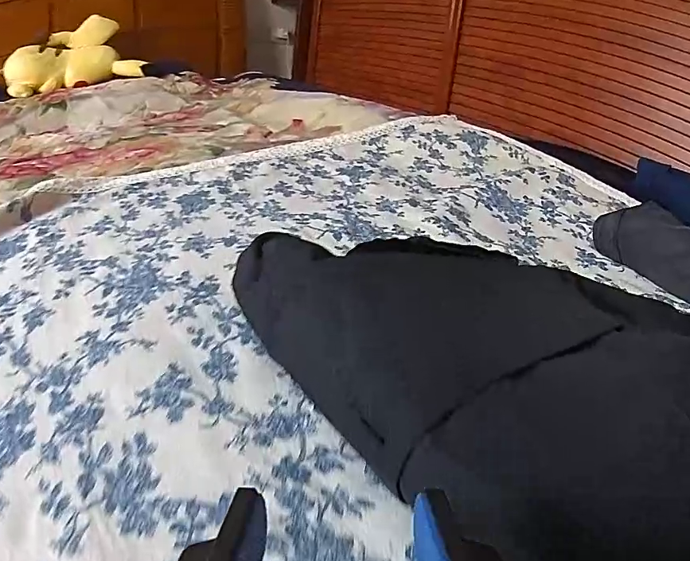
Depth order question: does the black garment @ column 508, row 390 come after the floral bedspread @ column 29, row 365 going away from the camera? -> Nope.
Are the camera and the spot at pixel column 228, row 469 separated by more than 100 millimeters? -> Yep.
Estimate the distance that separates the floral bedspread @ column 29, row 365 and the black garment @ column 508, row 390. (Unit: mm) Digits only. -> 298
